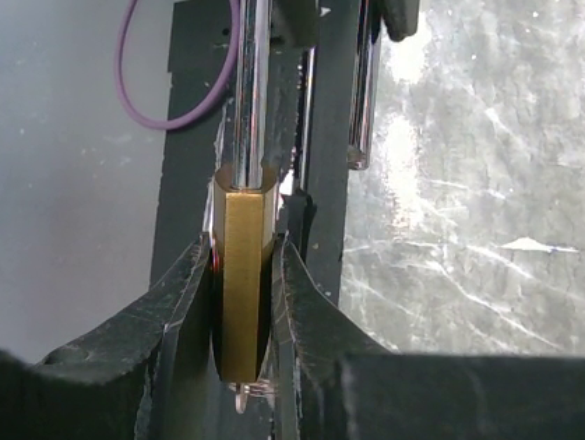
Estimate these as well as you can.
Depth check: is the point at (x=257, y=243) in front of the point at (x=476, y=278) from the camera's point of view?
Yes.
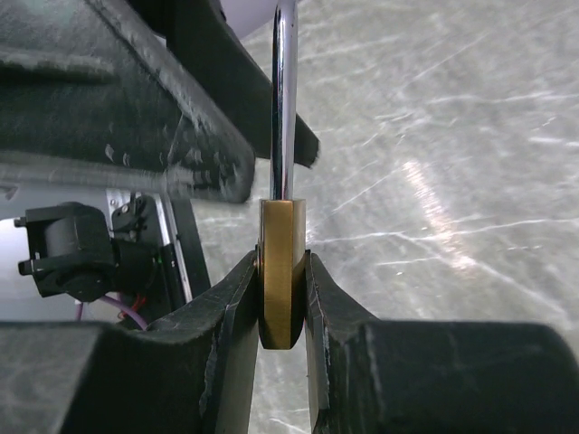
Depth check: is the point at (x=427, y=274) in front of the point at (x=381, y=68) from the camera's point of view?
Yes.
